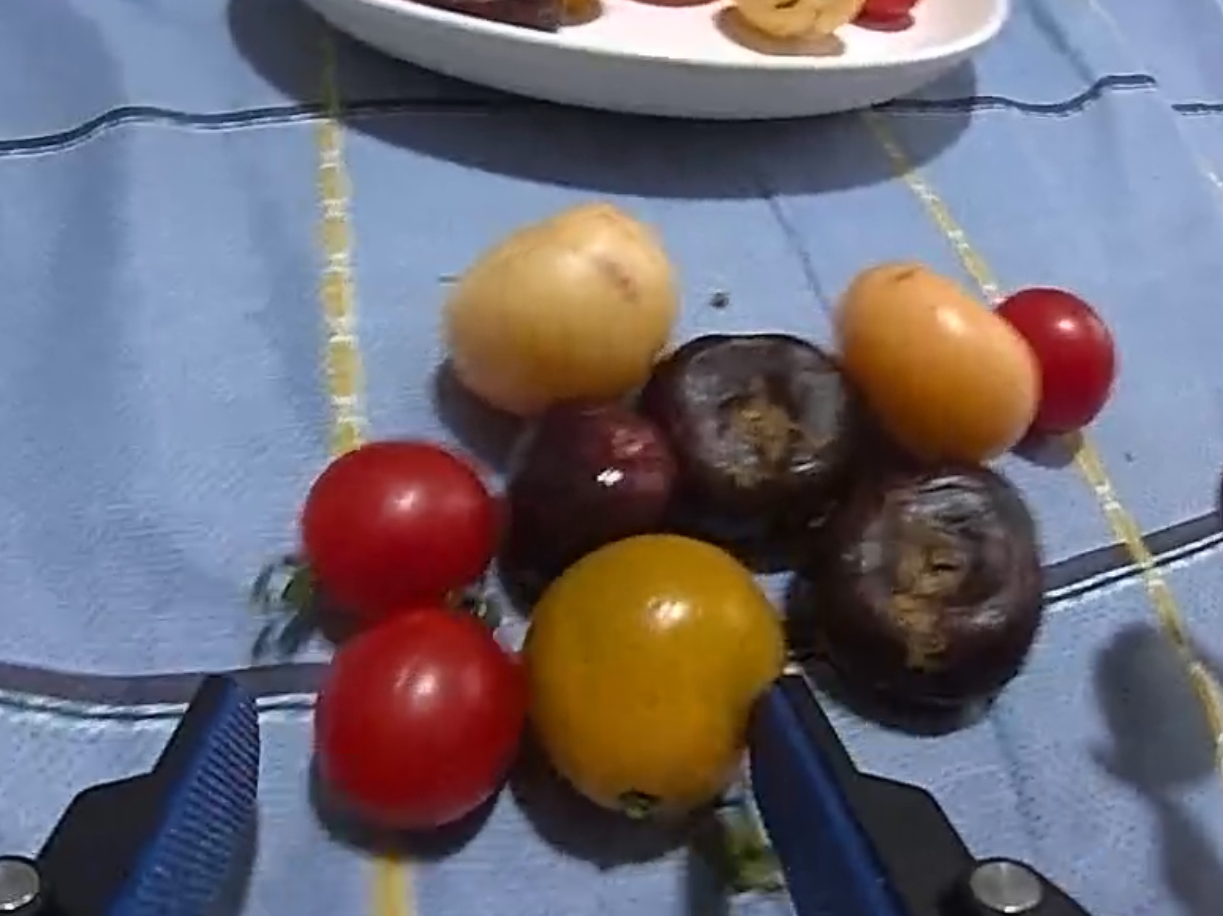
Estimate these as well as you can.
Q: If the yellow tomato at (656,643) and the red tomato at (419,708) exchange spots in this image, where does the red tomato at (419,708) sit relative to the yellow tomato at (656,643), right or left?
A: right
Q: Does nudging the red tomato at (419,708) on its left side, as the camera sees it, move it farther or closer, relative to the yellow tomato at (656,643)?
A: closer
